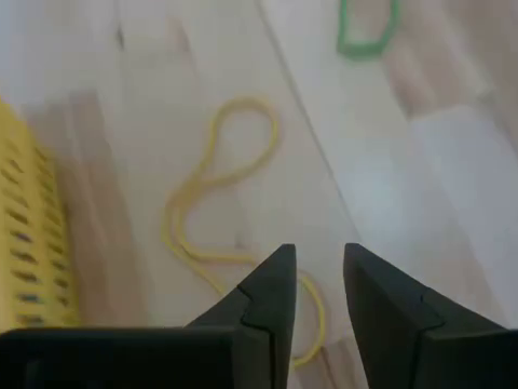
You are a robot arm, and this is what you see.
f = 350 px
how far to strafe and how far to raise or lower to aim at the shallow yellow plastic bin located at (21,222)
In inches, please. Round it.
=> left: 4 in, then up: 0 in
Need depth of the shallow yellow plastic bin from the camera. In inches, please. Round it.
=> around 4 in
